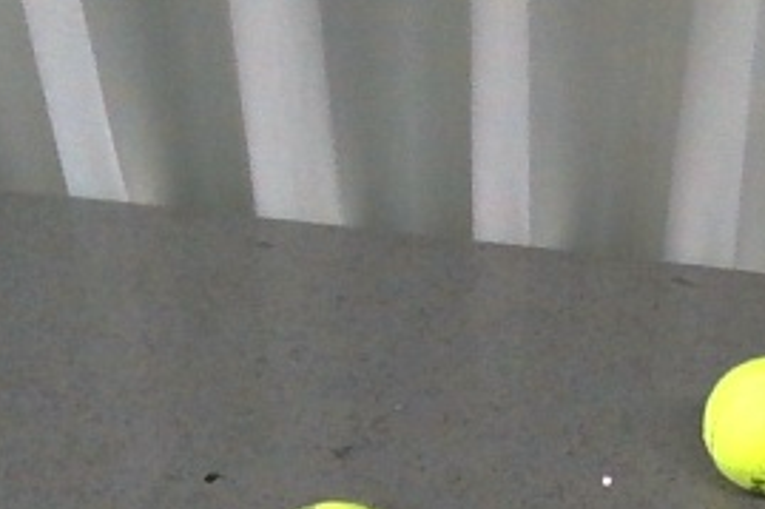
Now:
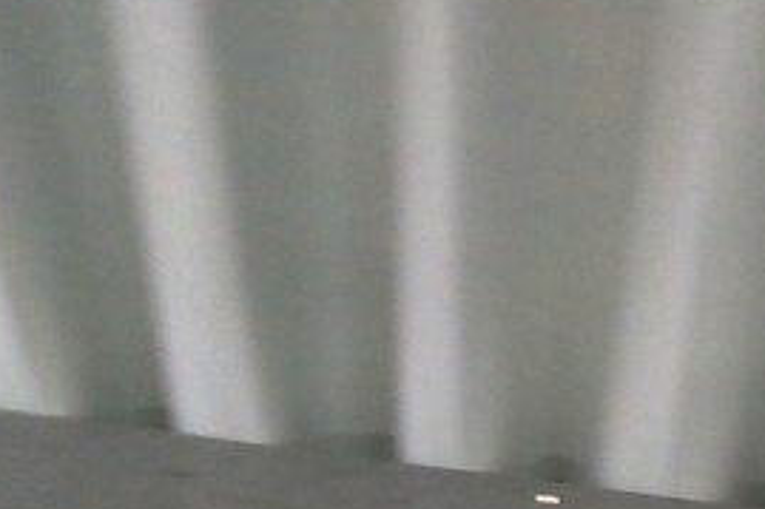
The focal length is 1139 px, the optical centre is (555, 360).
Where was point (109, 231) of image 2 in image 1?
[195, 1]
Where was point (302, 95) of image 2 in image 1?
out of view
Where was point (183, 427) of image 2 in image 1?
[266, 211]
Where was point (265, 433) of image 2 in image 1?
[345, 216]
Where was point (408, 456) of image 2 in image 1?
[480, 230]
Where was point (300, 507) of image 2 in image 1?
[375, 270]
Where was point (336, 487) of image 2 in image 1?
[411, 256]
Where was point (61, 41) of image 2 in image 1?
out of view
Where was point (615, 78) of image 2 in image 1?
out of view
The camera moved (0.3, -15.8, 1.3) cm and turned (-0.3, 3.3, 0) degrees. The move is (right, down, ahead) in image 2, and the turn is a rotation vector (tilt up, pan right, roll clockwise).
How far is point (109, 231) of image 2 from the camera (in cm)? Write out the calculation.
In image 1: (195, 1)
Lens distortion: small
Corrected for the turn = (195, 1) rotated by (0.3, -3.3, 0) degrees = (121, -13)
Shift in y = -13 - 231 = -244 px
Pixels from centre = -13 - 360 = -373 px
Depth = (focal length * move down - pixels from centre * move ahead) / shift = (1139 * (-15.8) - (-373) * 1.3) / (-244) = (-17996.2 - (-484.9)) / (-244) = -17511.3 / (-244) = 71.8 cm
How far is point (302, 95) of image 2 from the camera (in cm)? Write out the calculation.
In image 1: out of view, so can't triangulate
Depth ≈ 63.7 cm
